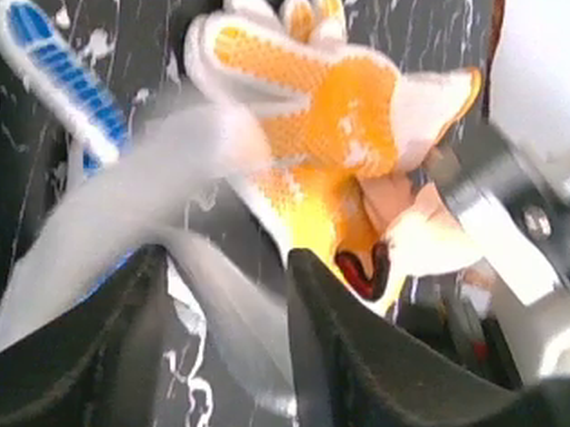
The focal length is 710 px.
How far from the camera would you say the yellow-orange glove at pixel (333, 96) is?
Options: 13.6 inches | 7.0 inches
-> 13.6 inches
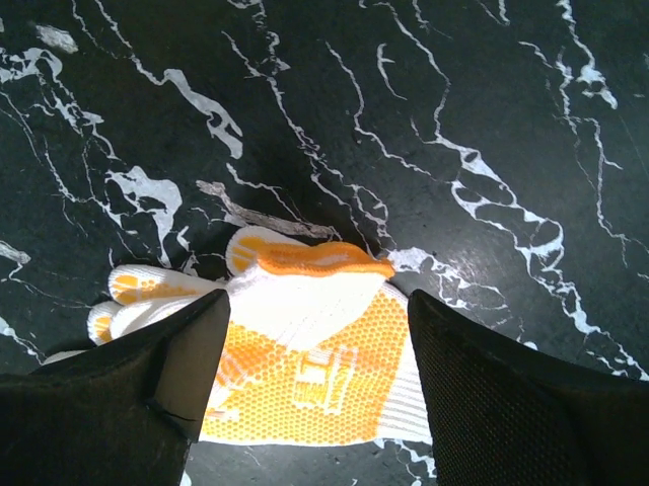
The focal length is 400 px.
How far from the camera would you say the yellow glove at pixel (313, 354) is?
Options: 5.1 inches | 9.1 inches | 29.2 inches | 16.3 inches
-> 9.1 inches
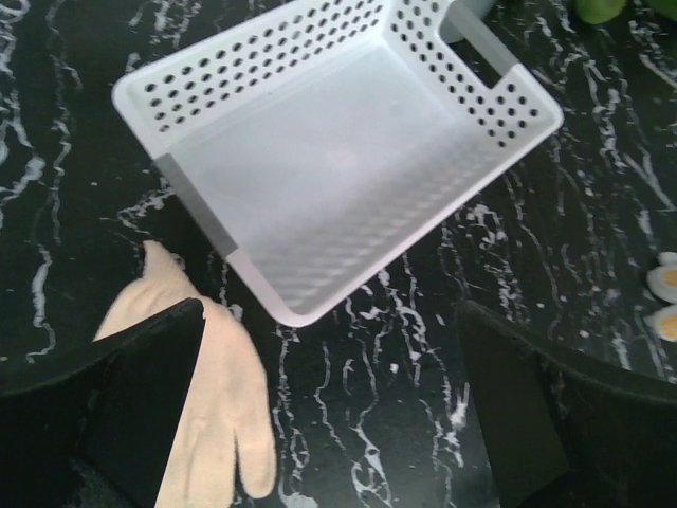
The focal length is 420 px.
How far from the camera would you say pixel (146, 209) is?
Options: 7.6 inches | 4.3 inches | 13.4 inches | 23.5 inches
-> 13.4 inches
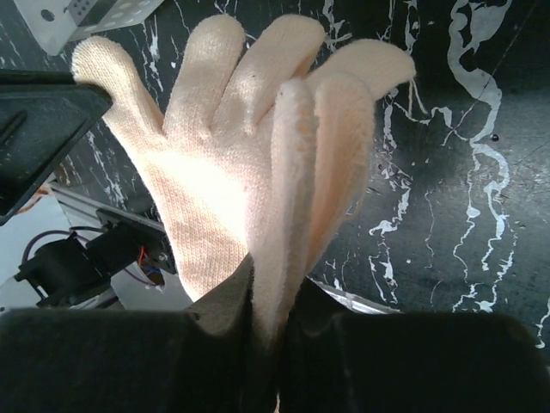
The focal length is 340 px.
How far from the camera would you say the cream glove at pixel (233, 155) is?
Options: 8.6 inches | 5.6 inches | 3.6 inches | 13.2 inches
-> 5.6 inches
